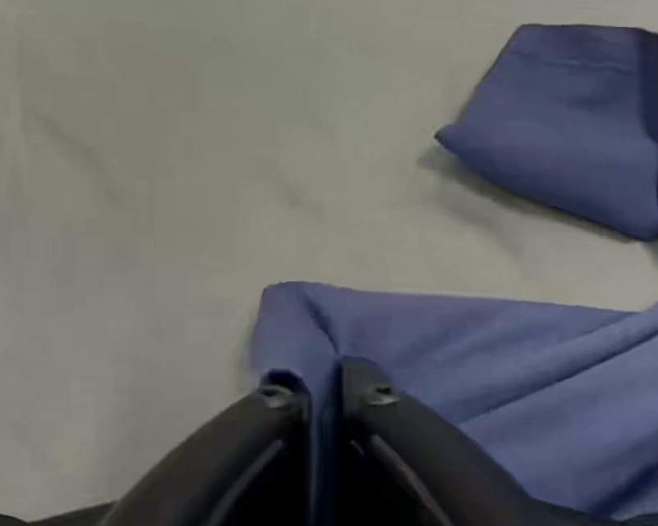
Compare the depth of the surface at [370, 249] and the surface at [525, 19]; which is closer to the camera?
The closer one is the surface at [370, 249].
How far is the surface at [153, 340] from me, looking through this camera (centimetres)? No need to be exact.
Around 16 cm.
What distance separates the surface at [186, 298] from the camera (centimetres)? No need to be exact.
It's roughly 16 cm from the lens.
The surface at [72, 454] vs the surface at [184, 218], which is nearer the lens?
The surface at [72, 454] sits closer.
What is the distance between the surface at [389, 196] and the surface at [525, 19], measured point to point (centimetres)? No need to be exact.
Looks like 14 cm.
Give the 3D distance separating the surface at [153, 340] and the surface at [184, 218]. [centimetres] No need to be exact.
About 5 cm, straight-line.
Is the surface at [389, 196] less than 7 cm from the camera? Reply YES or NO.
NO
